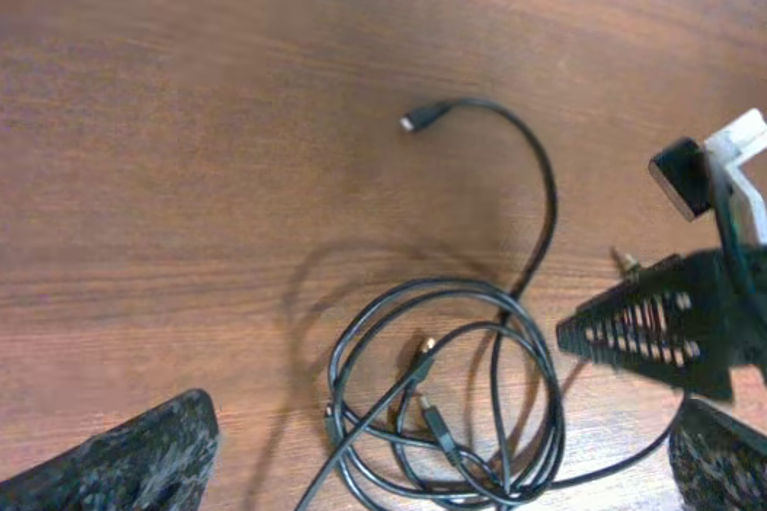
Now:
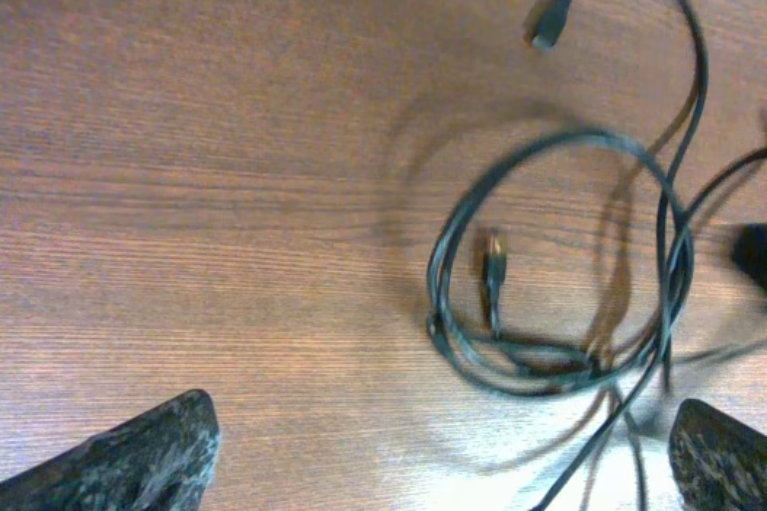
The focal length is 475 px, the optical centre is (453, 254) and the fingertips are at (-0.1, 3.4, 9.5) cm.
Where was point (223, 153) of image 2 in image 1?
[140, 247]
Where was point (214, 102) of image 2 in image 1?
[130, 205]
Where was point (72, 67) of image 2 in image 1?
out of view
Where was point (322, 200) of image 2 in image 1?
[236, 279]
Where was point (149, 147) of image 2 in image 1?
[69, 249]
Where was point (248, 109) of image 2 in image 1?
[161, 208]
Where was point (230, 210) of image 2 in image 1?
[148, 297]
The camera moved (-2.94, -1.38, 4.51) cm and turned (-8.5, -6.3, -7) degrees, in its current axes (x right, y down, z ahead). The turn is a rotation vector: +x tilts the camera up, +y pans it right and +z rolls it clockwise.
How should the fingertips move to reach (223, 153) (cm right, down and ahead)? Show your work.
In image 1: (140, 247)
Lens distortion: small, but there's too little parallax to triangulate reliably
Depth ≈ 24.6 cm
Right of the camera ≈ -12.1 cm
Down from the camera ≈ -5.3 cm
From the fingertips = (right, down, depth) - fingertips = (-12.1, -5.3, 24.6) - (-0.1, 3.4, 9.5) = (-12.0, -8.7, 15.1) cm
Is that point where the fingertips would close? no
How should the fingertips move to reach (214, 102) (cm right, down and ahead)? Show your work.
In image 1: (130, 205)
Lens distortion: small
With the camera's turn undone = (130, 205) rotated by (8.5, 6.3, 7) degrees = (205, 103)
Parallax in x = 205 - 214 = -9 px, too small to triangulate
Depth ≈ 24.4 cm
Right of the camera ≈ -12.4 cm
Down from the camera ≈ -7.9 cm
From the fingertips = (right, down, depth) - fingertips = (-12.4, -7.9, 24.4) - (-0.1, 3.4, 9.5) = (-12.3, -11.3, 14.9) cm
Is that point where the fingertips would close? no
